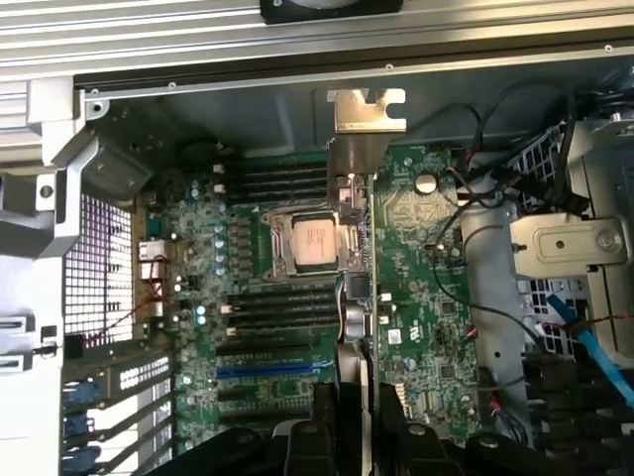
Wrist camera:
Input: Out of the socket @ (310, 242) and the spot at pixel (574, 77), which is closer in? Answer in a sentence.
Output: That would be the spot at pixel (574, 77).
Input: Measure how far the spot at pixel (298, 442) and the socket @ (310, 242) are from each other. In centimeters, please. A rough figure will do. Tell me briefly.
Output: Looks like 29 cm.
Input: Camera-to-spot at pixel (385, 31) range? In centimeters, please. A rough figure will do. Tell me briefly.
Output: 43 cm, roughly.
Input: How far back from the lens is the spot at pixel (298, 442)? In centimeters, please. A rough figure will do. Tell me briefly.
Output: Maybe 9 cm.
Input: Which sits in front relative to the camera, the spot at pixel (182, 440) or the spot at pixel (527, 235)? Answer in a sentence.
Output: Pretty sure it's the spot at pixel (527, 235).
